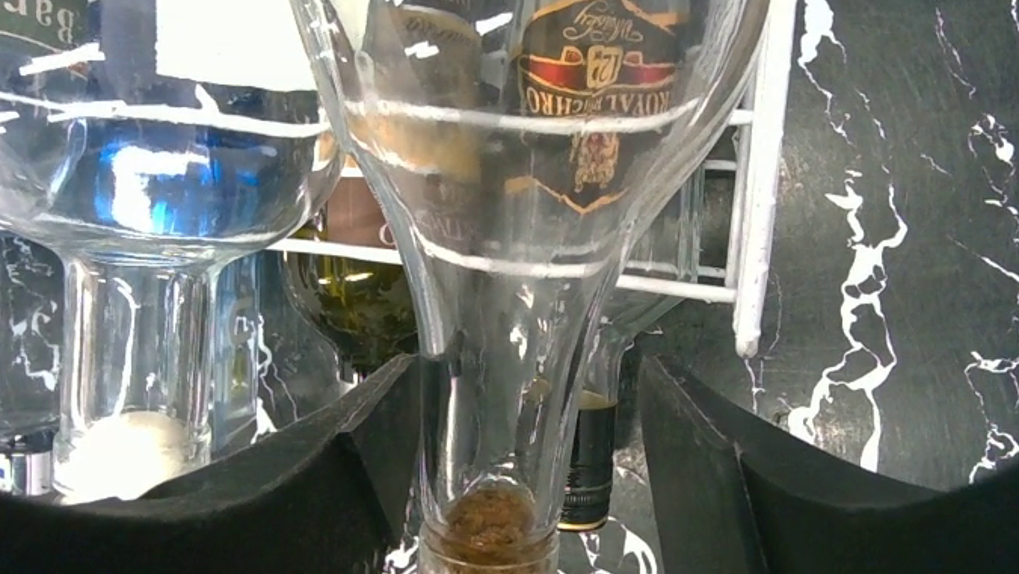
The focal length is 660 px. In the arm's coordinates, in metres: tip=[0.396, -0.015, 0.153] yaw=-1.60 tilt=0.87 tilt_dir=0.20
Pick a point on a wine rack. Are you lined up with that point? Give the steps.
Wine rack: at (743, 277)
Spot straight below the gripper: (530, 367)
Gap right in the image ≈ 0.045 m
Gap up in the image ≈ 0.020 m
Image right, in the arm's axes = (cos(yaw), sin(yaw)) = (cos(-1.60), sin(-1.60)) = (-0.029, -1.000)
Image up, in the arm's axes = (-sin(yaw), cos(yaw)) = (1.000, -0.029)
Move = gap right × image right + gap up × image up = 0.045 × (-0.029, -1.000) + 0.020 × (1.000, -0.029) = (0.019, -0.046) m
Target = tip + move = (0.396, -0.015) + (0.019, -0.046) = (0.415, -0.061) m
Length of the move = √(0.019² + (-0.046)²) = 0.050 m
Lined up (within 0.02 m)? 0.050 ≥ 0.02, so no
